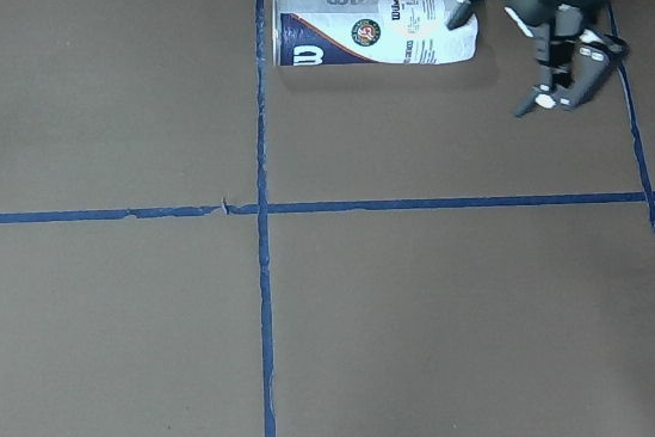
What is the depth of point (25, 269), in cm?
80.0
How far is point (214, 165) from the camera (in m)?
0.85
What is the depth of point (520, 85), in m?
0.91
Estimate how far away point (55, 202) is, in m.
0.83
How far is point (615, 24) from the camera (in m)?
0.94
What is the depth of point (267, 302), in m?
0.80
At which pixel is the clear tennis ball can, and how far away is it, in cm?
(308, 30), 84.3 cm
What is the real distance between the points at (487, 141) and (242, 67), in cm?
27.5
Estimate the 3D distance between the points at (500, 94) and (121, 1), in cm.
43.4
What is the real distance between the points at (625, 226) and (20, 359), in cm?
60.7
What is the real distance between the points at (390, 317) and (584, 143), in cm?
28.3
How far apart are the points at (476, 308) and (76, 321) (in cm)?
38.4
